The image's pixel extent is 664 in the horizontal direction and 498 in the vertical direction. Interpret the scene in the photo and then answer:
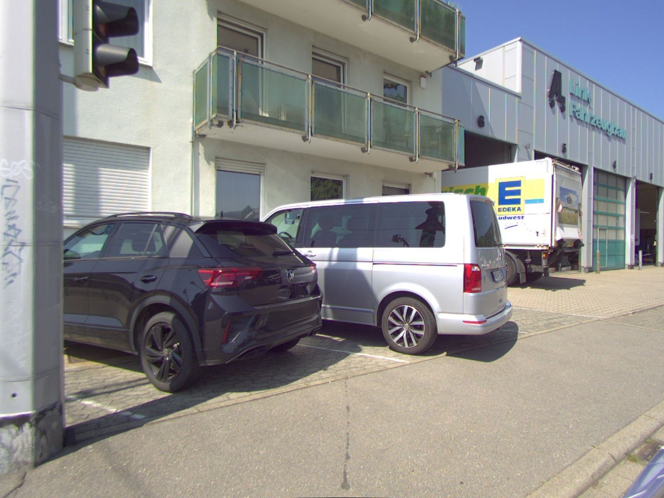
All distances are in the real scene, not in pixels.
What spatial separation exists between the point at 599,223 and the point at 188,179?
1937cm

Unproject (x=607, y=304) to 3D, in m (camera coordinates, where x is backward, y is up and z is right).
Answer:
(-9.22, -1.22, 6.27)

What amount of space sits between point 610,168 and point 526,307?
15.0 metres

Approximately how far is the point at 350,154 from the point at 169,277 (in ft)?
21.6

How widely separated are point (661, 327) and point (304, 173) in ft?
24.1

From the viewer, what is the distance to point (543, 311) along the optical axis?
8293 mm

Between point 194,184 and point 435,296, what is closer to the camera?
point 435,296

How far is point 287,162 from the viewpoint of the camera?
29.4ft

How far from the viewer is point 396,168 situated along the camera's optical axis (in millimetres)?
10851

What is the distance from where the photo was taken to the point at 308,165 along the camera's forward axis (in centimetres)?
929

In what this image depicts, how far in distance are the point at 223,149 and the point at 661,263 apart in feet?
91.6

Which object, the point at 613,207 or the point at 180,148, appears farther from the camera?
the point at 613,207

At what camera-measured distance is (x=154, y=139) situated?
24.2ft

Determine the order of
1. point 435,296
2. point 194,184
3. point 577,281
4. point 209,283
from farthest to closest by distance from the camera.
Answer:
1. point 577,281
2. point 194,184
3. point 435,296
4. point 209,283

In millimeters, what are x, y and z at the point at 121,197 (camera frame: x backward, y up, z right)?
(-7198, 850, -3628)

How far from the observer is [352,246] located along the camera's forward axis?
217 inches

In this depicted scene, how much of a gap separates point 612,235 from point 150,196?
71.2 ft

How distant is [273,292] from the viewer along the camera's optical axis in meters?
3.85

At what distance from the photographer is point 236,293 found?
136 inches

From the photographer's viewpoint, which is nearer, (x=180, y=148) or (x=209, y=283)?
(x=209, y=283)

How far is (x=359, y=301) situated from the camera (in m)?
5.35

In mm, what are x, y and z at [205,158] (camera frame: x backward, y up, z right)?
(-7892, 1662, -2406)

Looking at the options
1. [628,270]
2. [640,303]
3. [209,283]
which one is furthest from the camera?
[628,270]
